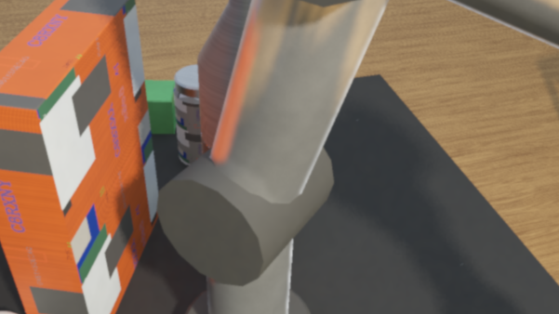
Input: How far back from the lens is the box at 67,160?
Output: 0.46 m.
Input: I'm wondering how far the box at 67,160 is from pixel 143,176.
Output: 0.18 m.
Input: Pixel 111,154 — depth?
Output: 0.55 m.
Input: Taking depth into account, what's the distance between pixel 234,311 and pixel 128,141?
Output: 0.20 m.
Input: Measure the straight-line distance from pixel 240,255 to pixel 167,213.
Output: 0.06 m.
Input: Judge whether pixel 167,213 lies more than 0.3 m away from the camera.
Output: Yes.
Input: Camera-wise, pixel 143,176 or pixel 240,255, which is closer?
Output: Pixel 240,255.
